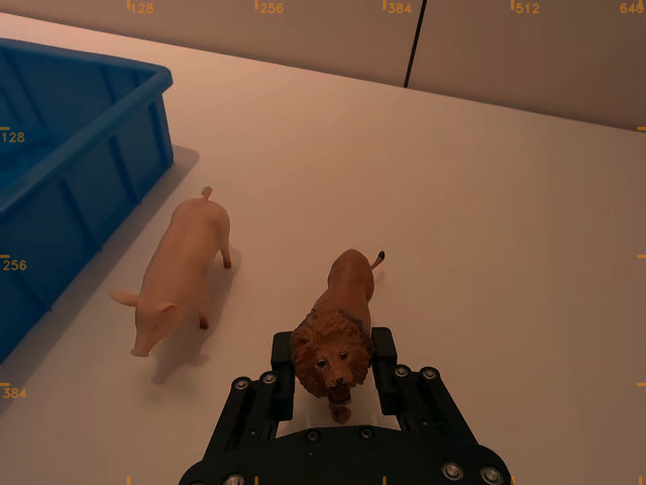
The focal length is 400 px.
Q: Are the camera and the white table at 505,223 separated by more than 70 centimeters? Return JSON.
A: {"answer": false}
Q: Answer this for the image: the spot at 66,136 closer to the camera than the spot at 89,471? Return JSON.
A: {"answer": false}
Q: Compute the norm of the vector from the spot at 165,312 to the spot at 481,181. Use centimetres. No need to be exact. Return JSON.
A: {"answer_cm": 28}
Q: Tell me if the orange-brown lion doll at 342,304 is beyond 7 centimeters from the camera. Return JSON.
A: {"answer": true}
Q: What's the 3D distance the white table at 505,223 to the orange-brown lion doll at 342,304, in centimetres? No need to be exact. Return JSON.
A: {"answer_cm": 19}
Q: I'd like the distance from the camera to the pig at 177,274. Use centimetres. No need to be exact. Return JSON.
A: {"answer_cm": 18}
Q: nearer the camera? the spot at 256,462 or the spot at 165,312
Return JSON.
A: {"answer": "spot at 256,462"}
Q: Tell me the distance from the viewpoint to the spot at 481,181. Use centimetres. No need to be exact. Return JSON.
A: {"answer_cm": 34}
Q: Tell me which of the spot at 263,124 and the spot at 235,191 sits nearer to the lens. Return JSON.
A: {"answer": "spot at 235,191"}
